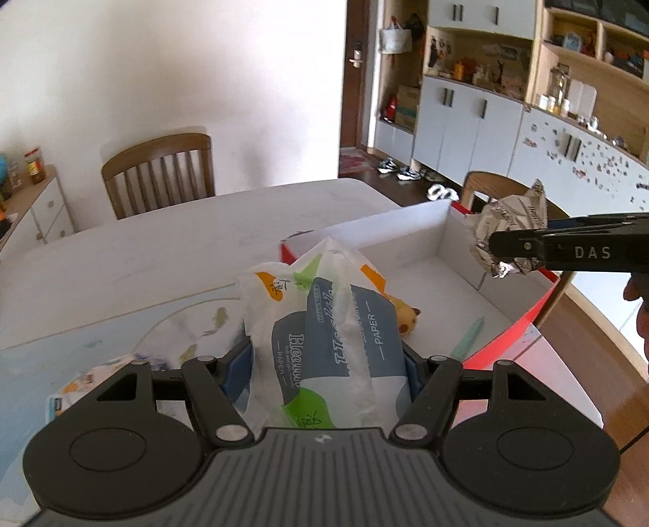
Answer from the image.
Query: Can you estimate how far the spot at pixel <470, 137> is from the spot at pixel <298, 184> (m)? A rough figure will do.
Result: Straight line: 1.87 metres.
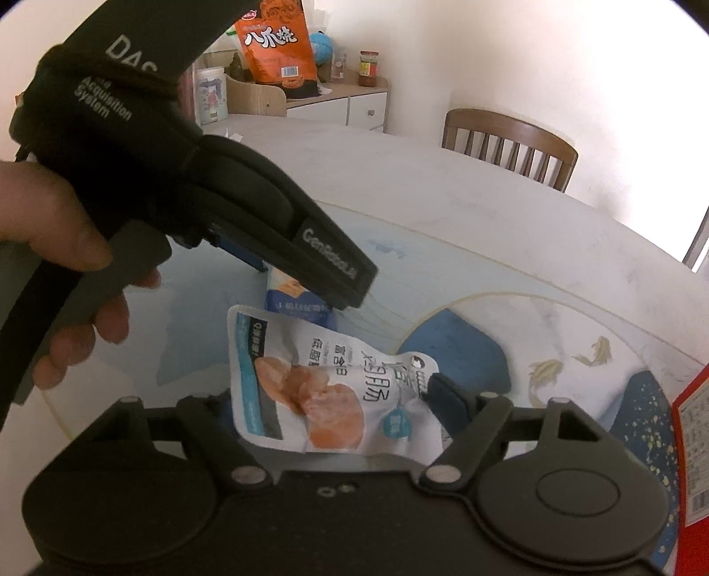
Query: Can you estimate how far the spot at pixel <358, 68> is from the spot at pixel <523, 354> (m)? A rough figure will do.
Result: Straight line: 1.20 metres.
